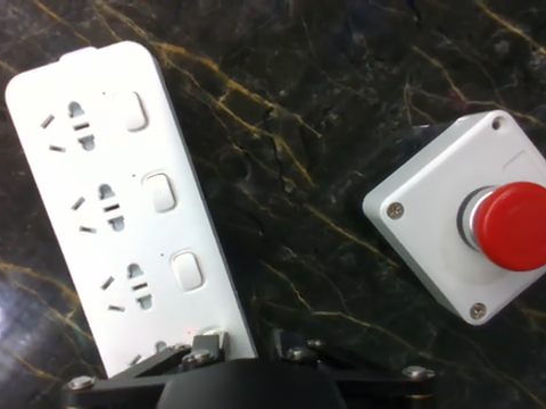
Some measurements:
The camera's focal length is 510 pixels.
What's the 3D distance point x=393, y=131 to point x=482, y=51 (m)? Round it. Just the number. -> 0.07
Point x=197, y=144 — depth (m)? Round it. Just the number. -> 0.28
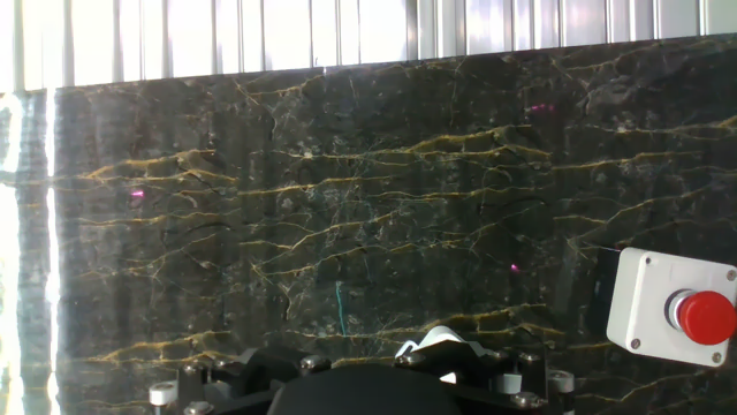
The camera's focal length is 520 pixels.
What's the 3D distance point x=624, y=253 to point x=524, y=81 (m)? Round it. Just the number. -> 0.16
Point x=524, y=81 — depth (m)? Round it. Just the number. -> 0.43
